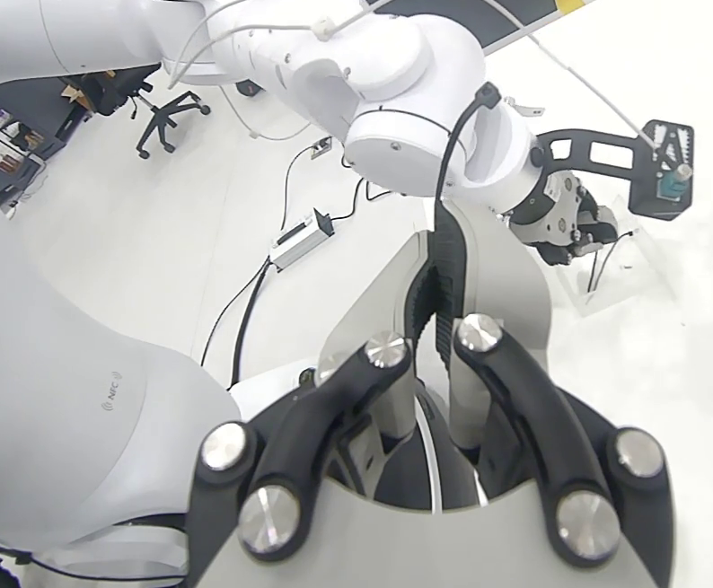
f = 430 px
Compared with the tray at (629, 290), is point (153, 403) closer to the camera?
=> No.
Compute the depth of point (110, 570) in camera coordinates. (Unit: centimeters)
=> 55.5 cm.
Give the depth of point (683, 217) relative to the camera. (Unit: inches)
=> 15.6 in.
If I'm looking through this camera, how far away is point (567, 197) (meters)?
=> 0.336 m.
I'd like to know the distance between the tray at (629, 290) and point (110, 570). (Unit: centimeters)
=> 65.3 cm.
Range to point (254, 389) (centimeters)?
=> 110.3 cm.
